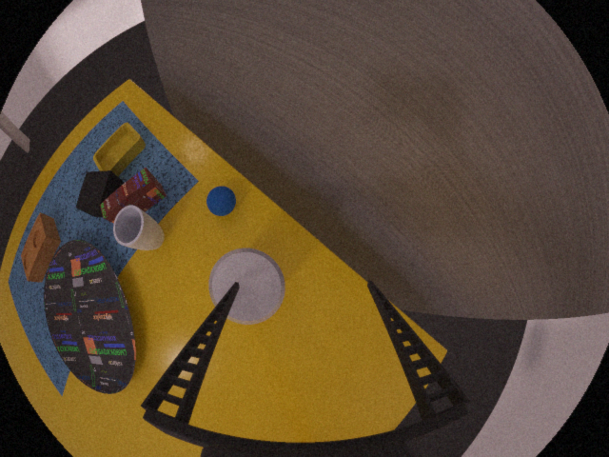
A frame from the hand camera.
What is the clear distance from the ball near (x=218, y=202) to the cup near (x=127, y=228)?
3 inches

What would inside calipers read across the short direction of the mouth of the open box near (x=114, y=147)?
3 inches

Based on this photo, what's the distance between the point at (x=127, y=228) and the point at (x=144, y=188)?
2 inches

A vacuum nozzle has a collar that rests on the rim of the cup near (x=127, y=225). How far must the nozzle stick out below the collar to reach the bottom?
3 inches

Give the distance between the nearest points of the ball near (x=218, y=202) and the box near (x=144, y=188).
3 inches

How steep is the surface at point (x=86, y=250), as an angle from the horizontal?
31 deg

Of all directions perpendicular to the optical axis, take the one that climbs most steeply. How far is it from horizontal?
19 deg

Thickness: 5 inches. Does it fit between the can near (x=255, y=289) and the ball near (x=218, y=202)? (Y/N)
N

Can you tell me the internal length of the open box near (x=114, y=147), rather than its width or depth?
3 inches

